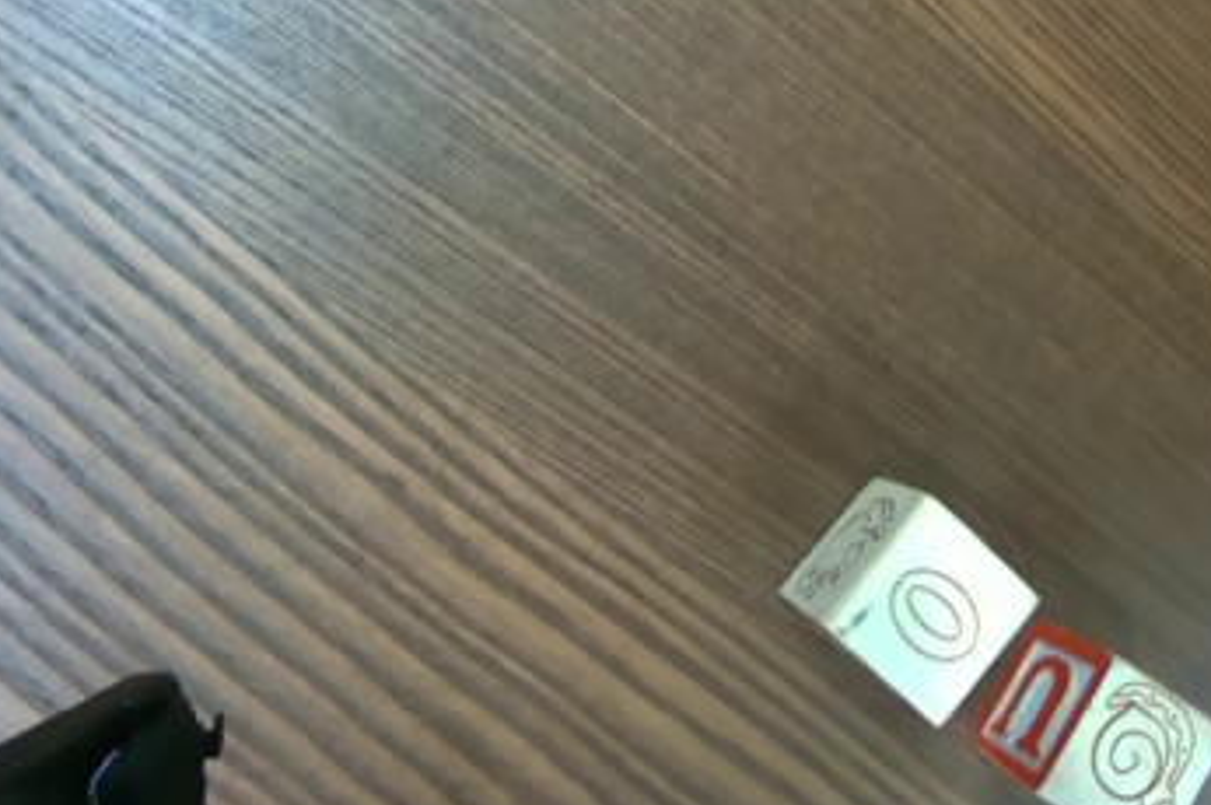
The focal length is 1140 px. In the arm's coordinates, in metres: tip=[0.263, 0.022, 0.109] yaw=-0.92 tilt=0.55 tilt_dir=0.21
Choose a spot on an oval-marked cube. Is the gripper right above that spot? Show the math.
Oval-marked cube: at (915, 603)
Spot straight below the gripper: (588, 535)
Offset right in the picture: about 0.053 m
Offset up in the picture: about -0.009 m
Picture right, in the arm's axes = (cos(yaw), sin(yaw)) = (cos(-0.92), sin(-0.92)) = (0.606, -0.796)
Picture up, in the arm's axes = (-sin(yaw), cos(yaw)) = (0.796, 0.606)
Move = offset right * picture right + offset up * picture up = 0.053 * (0.606, -0.796) + (-0.009) * (0.796, 0.606) = (0.025, -0.048) m
Target = tip + move = (0.263, 0.022) + (0.025, -0.048) = (0.288, -0.026) m
Length of the move = sqrt(0.025^2 + (-0.048)^2) = 0.054 m
Lined up (within 0.02 m)? 0.054 >= 0.02, so no
